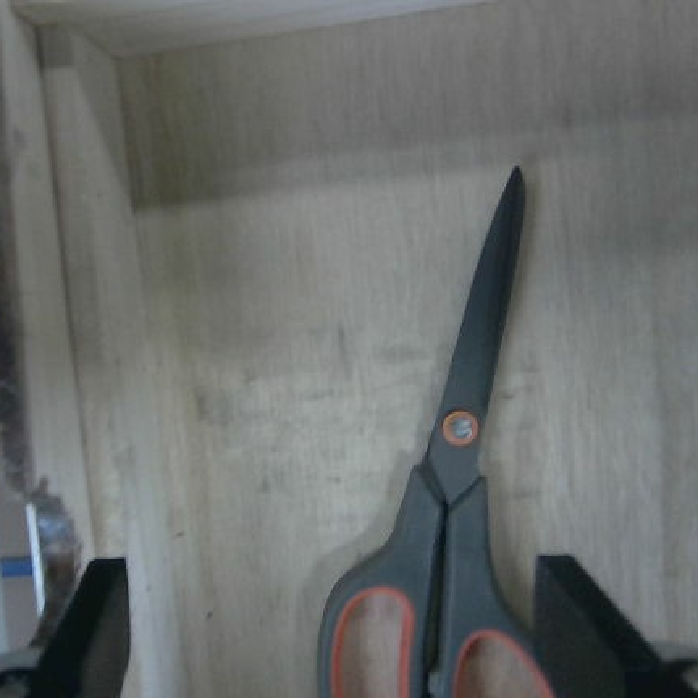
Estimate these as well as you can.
the scissors near (461, 454) left/right from fingers: 4.7 cm right
end effector to the scissors near (461, 454) axial: 7.2 cm
